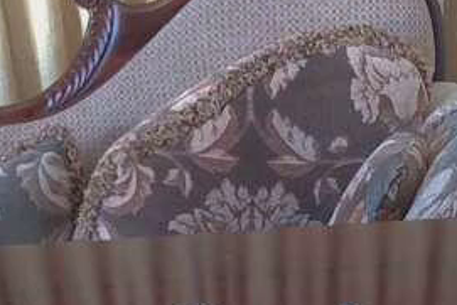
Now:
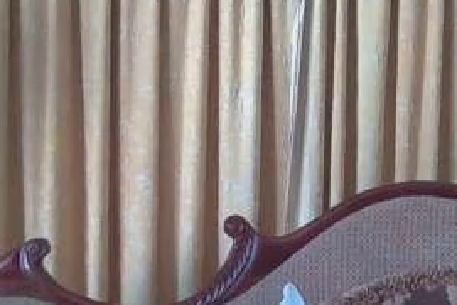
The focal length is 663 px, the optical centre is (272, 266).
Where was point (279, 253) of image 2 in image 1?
[148, 24]
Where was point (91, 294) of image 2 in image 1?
out of view
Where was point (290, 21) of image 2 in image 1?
out of view
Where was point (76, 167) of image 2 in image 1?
out of view
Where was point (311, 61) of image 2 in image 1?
out of view
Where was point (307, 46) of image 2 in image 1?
out of view
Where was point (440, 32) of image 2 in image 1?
out of view
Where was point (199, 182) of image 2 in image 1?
out of view
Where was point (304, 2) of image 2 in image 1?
out of view
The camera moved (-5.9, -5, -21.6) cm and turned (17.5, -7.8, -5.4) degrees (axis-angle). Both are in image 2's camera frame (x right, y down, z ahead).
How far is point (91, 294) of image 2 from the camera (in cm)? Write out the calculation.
Match in image 1: out of view, so can't triangulate
Estimated depth ≈ 238.2 cm
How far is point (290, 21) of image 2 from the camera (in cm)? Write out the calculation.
Match in image 1: out of view, so can't triangulate
Estimated depth ≈ 226.8 cm
